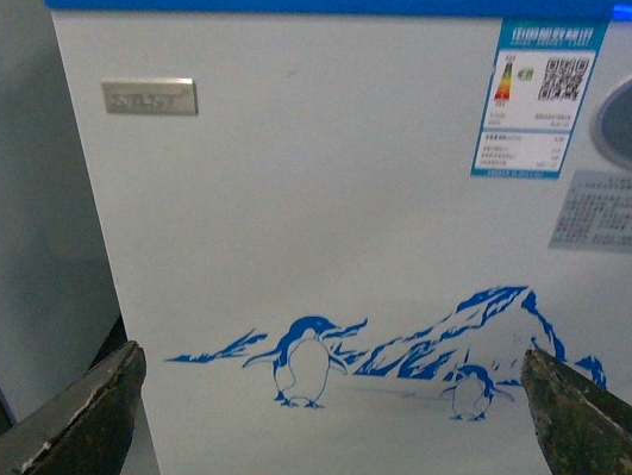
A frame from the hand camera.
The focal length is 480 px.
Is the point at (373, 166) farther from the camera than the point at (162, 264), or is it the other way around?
the point at (162, 264)

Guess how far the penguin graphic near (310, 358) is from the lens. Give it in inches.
about 18.0 in

